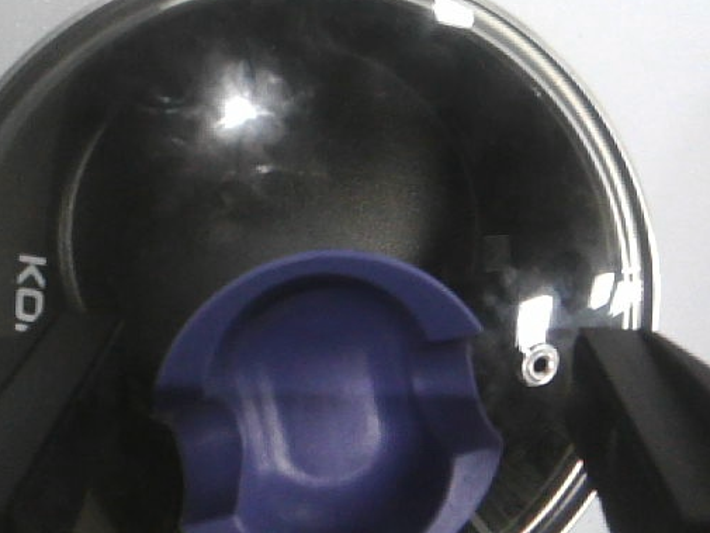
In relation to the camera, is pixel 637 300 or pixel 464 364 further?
pixel 637 300

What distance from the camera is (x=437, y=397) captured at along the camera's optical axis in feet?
0.399

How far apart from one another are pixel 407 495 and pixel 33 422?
0.067 m

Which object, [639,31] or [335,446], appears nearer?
[335,446]

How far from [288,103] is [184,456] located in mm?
139

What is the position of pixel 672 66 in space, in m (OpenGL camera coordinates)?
(0.118, 0.074, -0.254)

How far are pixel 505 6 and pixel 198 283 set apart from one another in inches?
5.69

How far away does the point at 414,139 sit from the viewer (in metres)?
0.234

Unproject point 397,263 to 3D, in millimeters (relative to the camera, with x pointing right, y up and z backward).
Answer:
(7, 0, -114)

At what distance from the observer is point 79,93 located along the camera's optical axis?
161 mm

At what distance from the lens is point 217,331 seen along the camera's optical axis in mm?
112

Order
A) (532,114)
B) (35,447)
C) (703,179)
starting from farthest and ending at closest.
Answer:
(703,179), (532,114), (35,447)

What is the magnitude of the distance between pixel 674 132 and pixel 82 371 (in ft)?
0.785

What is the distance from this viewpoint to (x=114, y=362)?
0.326 ft

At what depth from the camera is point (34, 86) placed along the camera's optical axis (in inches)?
5.54

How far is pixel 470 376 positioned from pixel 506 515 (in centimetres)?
9.1

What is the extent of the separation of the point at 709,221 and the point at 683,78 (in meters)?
0.057

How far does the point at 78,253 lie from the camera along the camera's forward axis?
0.228 m

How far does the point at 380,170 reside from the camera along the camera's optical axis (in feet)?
0.780

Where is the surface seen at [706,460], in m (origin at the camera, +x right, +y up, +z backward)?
(0.039, -0.022, -0.080)

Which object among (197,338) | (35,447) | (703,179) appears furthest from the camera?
(703,179)

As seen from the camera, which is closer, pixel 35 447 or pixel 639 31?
pixel 35 447

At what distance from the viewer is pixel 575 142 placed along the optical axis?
6.25 inches
